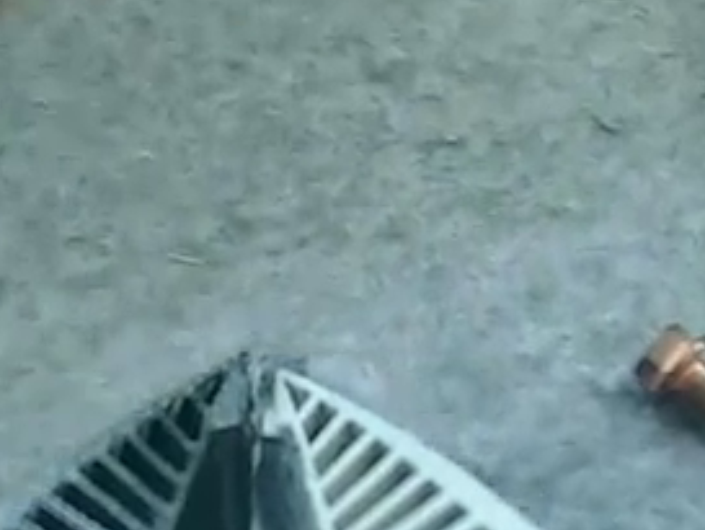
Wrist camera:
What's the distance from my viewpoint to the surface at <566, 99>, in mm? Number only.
326

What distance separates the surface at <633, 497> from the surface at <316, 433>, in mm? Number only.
168

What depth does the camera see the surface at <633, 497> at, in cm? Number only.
26.8

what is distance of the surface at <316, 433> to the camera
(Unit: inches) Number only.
4.6

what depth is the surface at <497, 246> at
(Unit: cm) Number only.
30.3

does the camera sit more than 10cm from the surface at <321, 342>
Yes

